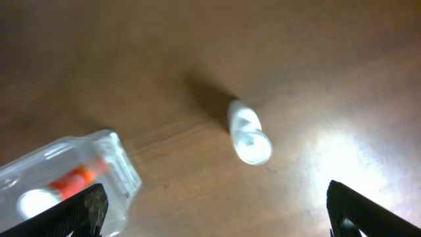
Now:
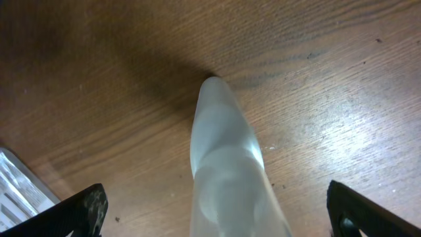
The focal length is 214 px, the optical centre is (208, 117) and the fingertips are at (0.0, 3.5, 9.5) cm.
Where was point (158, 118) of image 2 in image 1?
[205, 121]
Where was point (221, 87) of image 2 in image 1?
[242, 106]
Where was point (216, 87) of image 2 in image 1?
[238, 105]
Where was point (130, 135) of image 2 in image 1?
[186, 130]
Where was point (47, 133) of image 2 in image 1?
[137, 124]
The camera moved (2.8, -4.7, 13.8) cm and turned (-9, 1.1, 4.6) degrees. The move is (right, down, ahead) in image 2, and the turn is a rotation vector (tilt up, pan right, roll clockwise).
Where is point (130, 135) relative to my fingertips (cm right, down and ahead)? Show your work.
Match in image 1: (186, 130)
Lens distortion: small
Without the rotation = (186, 130) rotated by (9, -1.1, -4.6) degrees = (182, 98)
Parallax in x = 182 - 130 = 52 px
Pixels from centre = 182 - 208 = -26 px
Depth = (focal length * move right - pixels from centre * move ahead) / parallax = (214 * 2.8 - (-26) * 13.8) / 52 = (599.2 - (-358.8)) / 52 = 958 / 52 = 18.4 cm
Right of the camera = (x - centre x) * depth / focal length = (130 - 208) * 18.4 / 214 = -6.7 cm
Down from the camera = (y - centre y) * depth / focal length = (135 - 117) * 18.4 / 214 = 1.5 cm
Offset = (right, down, depth) - fingertips = (-6.7, 1.5, 18.4) - (0.0, 3.5, 9.5) = (-6.7, -2.0, 8.9) cm
Between the fingers? no
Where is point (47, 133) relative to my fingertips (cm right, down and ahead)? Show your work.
Match in image 1: (137, 124)
Lens distortion: small
Without the rotation = (137, 124) rotated by (9, -1.1, -4.6) degrees = (131, 96)
Parallax in x = 131 - 47 = 84 px
Pixels from centre = 131 - 208 = -77 px
Depth = (focal length * move right - pixels from centre * move ahead) / parallax = (214 * 2.8 - (-77) * 13.8) / 84 = (599.2 - (-1062.6)) / 84 = 1661.8 / 84 = 19.8 cm
Right of the camera: about -15.1 cm
Down from the camera: about 1.5 cm
Offset = (right, down, depth) - fingertips = (-15.1, 1.5, 19.8) - (0.0, 3.5, 9.5) = (-15.1, -2.0, 10.3) cm
Between the fingers? no
